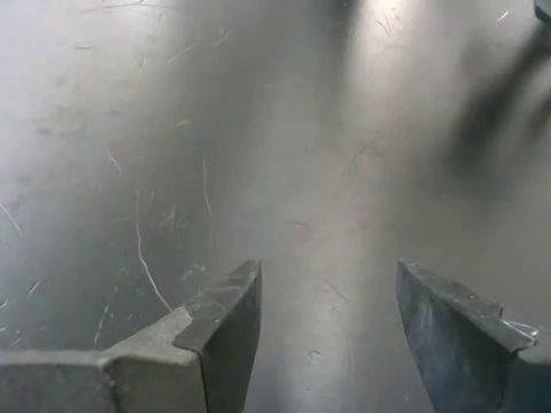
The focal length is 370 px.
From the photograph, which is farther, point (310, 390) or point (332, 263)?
point (332, 263)

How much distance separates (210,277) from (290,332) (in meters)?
0.069

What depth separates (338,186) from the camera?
310 millimetres

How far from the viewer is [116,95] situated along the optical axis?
0.341 meters

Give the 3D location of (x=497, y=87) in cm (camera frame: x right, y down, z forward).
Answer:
(23.5, -12.6, 37.8)

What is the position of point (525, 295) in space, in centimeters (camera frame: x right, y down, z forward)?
(19.4, 6.9, 27.5)

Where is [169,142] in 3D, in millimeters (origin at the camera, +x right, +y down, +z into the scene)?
(-89, -54, 320)

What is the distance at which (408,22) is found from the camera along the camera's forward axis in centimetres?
42.0

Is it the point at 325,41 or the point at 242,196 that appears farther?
the point at 325,41

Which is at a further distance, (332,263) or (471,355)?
(332,263)

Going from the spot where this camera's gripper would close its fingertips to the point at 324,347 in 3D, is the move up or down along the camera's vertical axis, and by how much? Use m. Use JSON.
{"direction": "down", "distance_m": 0.076}

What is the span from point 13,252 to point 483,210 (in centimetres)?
36.5

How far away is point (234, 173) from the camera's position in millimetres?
310

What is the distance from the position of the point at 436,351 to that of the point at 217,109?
30.0cm

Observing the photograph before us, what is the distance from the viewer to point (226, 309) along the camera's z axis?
0.239ft

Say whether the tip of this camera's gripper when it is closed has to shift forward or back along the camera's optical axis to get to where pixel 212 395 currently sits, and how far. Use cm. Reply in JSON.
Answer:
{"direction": "back", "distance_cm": 4.5}

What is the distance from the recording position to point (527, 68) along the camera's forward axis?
397mm

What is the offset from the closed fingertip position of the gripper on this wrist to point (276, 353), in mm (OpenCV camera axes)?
(-16, 78, 139)

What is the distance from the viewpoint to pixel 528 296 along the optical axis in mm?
275

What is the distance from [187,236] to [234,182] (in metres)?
0.058

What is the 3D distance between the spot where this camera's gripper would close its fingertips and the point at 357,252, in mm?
182

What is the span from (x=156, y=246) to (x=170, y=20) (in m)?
0.253

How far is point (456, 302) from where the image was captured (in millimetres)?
74

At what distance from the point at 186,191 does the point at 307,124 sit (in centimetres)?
12.3

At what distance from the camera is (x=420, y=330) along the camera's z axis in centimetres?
8.7

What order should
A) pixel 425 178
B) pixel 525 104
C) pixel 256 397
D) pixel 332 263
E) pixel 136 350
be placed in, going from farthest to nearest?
pixel 525 104
pixel 425 178
pixel 332 263
pixel 256 397
pixel 136 350

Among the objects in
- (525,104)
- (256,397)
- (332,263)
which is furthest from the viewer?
(525,104)
